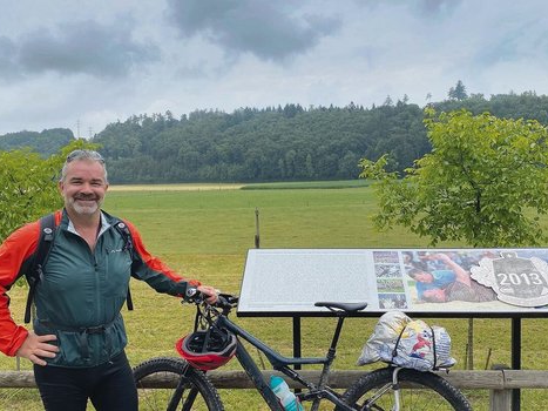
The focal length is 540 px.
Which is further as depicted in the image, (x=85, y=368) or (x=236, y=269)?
(x=236, y=269)

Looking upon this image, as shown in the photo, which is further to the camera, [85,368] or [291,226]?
[291,226]

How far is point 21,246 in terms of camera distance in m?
2.32

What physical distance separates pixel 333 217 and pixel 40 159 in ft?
103

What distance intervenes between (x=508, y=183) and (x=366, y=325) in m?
3.74

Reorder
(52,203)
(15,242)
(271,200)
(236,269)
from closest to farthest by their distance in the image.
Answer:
1. (15,242)
2. (52,203)
3. (236,269)
4. (271,200)

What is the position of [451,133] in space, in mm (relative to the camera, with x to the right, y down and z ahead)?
(2283, -930, 6913)

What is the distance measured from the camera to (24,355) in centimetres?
235

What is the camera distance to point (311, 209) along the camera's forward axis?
44.3m

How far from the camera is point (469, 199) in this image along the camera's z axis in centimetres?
698

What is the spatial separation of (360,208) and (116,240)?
43.6 metres

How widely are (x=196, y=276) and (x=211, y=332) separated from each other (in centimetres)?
1156

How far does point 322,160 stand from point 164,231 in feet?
166

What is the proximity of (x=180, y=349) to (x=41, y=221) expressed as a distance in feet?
3.36

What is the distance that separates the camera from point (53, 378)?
247cm

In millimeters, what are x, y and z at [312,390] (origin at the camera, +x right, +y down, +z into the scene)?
(215, 1023, 3007)

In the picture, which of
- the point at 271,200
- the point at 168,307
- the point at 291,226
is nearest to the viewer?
the point at 168,307

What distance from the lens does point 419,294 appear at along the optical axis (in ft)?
12.1

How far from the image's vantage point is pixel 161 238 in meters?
26.9

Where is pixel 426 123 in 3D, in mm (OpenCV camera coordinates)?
(2128, -1137, 7499)

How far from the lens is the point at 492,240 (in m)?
7.01

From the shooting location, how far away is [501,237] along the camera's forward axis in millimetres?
7093

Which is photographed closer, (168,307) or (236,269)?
(168,307)
